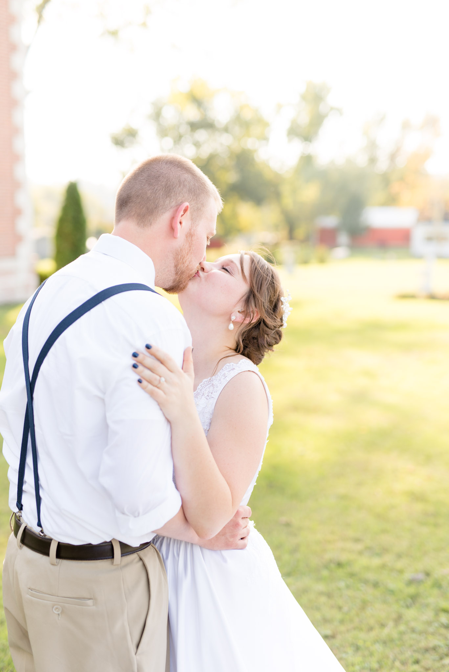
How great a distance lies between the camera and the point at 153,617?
1724 mm

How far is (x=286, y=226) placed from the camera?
6234cm

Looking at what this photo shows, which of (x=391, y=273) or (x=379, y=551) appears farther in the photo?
(x=391, y=273)

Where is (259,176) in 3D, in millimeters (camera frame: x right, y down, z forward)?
(2752, -12514, 42719)

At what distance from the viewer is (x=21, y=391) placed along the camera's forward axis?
1608 mm

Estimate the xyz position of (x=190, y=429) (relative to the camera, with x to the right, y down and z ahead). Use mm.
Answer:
(-95, 261, 1526)

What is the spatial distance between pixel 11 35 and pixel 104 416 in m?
17.4

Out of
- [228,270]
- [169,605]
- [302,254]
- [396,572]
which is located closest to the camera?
[169,605]

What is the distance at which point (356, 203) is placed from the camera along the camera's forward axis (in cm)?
6438

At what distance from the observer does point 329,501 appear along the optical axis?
5.43 metres

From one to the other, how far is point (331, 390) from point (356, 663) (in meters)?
6.06

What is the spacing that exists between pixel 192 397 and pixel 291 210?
200ft

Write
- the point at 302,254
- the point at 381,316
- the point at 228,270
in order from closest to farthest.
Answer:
the point at 228,270
the point at 381,316
the point at 302,254

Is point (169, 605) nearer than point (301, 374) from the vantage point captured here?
Yes

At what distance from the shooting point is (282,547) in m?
4.62

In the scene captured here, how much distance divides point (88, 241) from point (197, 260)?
14053 mm

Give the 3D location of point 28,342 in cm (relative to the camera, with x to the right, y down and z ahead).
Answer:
(-56, 2, 157)

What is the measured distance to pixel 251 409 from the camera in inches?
82.4

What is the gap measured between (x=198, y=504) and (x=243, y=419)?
1.62 feet

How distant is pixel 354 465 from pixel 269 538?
6.24 ft

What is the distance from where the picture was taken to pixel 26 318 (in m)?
1.62

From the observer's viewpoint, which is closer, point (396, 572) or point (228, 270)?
point (228, 270)

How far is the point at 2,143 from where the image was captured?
1573 cm
